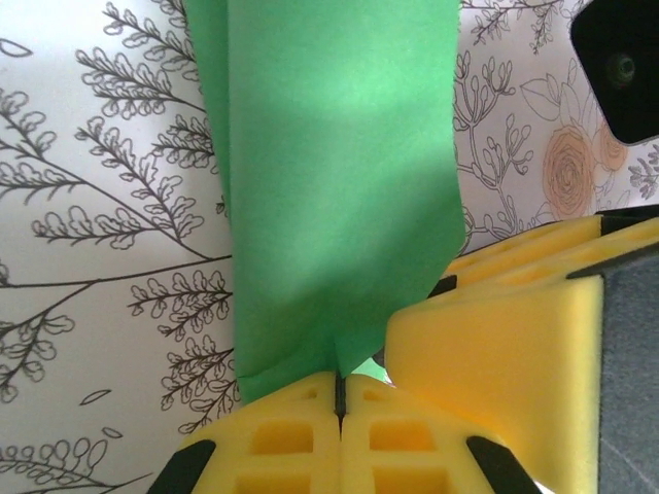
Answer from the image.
Operator: How far away from the viewer does the spot at (390, 430) sit? Answer in cm. Round it.
Robot: 7 cm
Operator: Could you check which is nearer to the camera, the spot at (579, 171) or the spot at (469, 355)?
Robot: the spot at (469, 355)
Operator: Which one is more distant from the lens: the spot at (54, 431) or the spot at (635, 175)?
Robot: the spot at (635, 175)
Operator: i need the depth for the spot at (595, 26)
Answer in cm. Round it.
Robot: 11 cm
Operator: Between the spot at (54, 431) and the spot at (579, 171), how far is it? Answer in cm. Round it.
Robot: 19 cm
Operator: Is the spot at (600, 30) less than 8 cm away from where the picture was taken? Write 1 for yes and 0 for no.
Robot: 0
